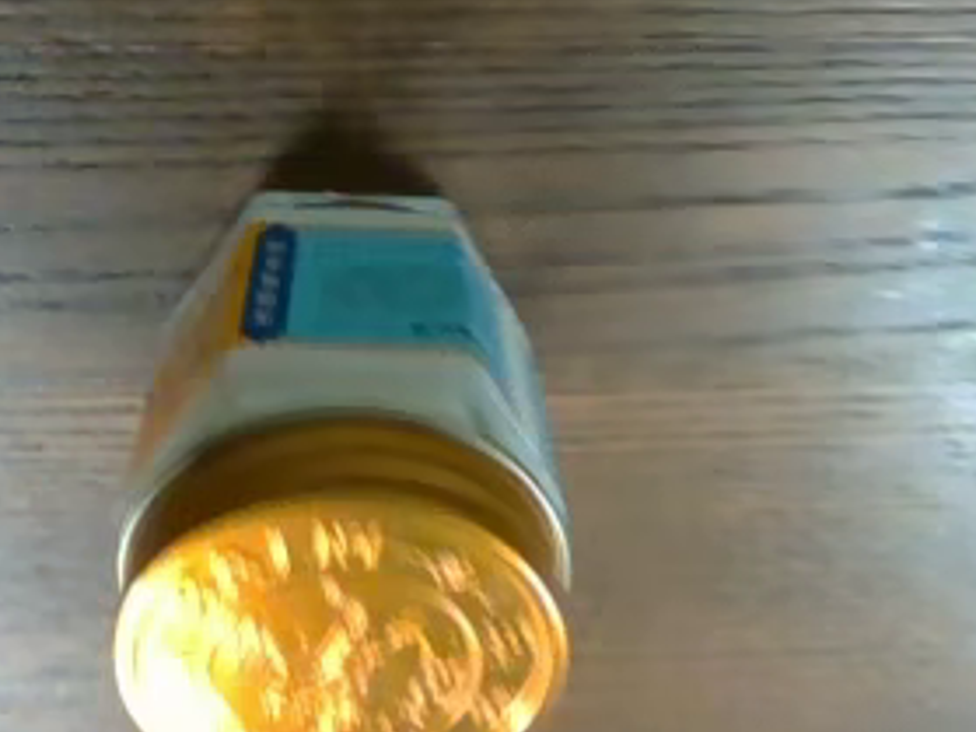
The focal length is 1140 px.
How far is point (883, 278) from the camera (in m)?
0.146
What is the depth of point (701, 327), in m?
0.148
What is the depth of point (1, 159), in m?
0.128
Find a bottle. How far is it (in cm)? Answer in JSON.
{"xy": [344, 509], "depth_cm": 9.1}
